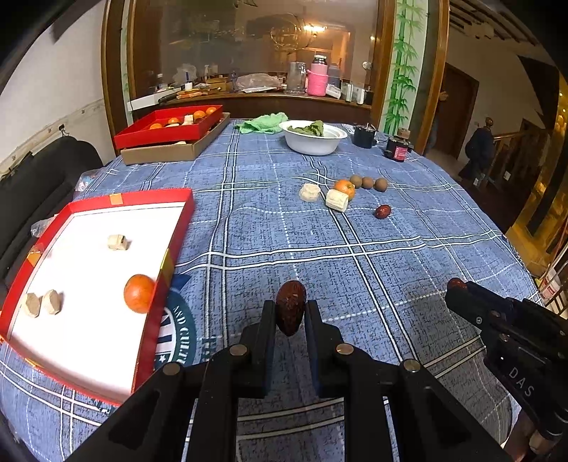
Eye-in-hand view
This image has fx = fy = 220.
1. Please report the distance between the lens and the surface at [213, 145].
That's 18.1in.
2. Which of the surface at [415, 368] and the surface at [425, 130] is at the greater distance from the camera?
The surface at [425, 130] is further.
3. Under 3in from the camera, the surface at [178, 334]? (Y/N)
N
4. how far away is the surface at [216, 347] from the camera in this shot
Around 6.2in.
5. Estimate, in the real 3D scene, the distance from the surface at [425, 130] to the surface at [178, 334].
Somewhere around 43.4in.
